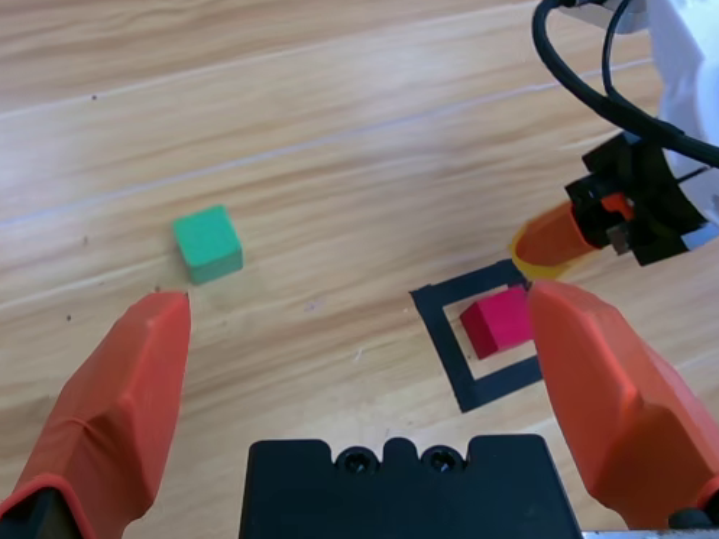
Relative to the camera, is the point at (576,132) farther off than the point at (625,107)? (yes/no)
Yes
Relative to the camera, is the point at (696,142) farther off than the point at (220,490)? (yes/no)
No
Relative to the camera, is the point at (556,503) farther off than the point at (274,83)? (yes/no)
No
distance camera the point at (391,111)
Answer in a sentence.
The z-distance from the camera to the point at (391,111) is 52.6 cm.
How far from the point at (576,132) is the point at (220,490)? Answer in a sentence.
The distance from the point at (220,490) to the point at (576,132) is 44.7 cm.
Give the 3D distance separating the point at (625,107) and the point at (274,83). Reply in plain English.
Straight-line distance, the point at (625,107) to the point at (274,83): 37.2 cm.
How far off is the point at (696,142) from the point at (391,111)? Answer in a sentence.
A string stretched from the point at (391,111) to the point at (696,142) would measure 35.7 cm.
